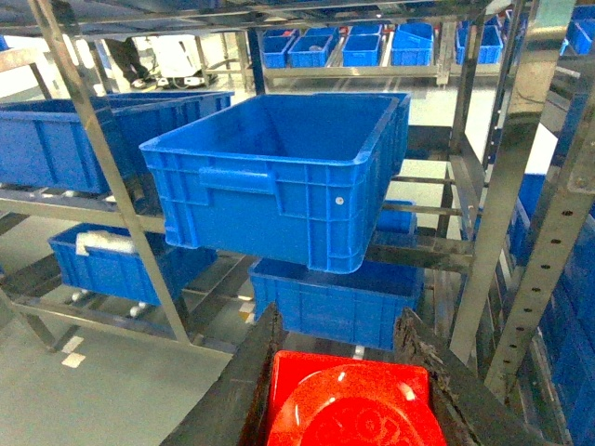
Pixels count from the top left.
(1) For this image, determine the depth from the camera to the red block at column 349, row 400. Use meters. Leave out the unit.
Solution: 0.066
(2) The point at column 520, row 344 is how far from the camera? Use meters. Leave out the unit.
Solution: 0.686
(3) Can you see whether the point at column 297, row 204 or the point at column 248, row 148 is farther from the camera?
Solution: point at column 248, row 148
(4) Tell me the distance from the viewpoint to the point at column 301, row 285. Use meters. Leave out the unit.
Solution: 0.906
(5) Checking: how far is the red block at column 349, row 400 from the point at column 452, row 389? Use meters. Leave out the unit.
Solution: 0.019
